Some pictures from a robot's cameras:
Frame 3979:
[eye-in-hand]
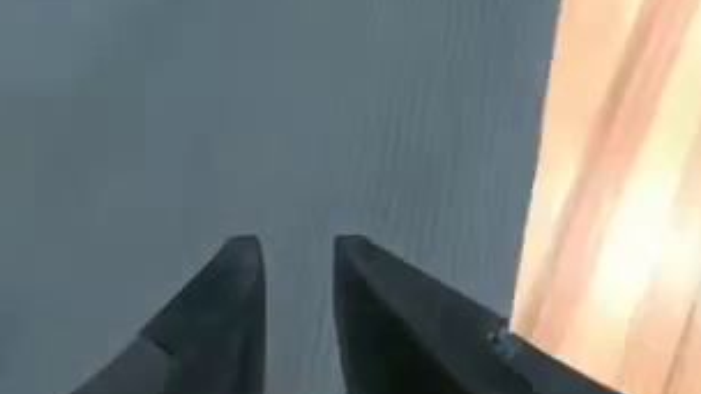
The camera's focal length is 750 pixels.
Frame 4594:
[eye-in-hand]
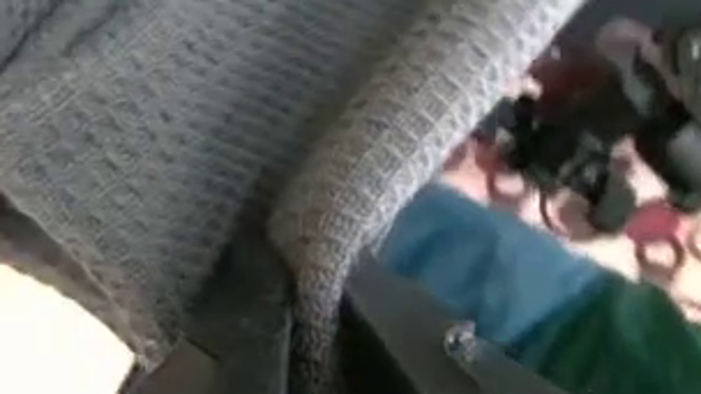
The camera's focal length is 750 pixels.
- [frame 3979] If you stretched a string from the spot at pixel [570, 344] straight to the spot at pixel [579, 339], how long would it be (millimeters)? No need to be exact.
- approx. 5 millimeters
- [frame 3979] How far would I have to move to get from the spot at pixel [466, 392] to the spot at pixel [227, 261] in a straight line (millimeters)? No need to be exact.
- approx. 39 millimeters
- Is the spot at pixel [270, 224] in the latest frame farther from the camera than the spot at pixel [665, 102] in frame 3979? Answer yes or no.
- no
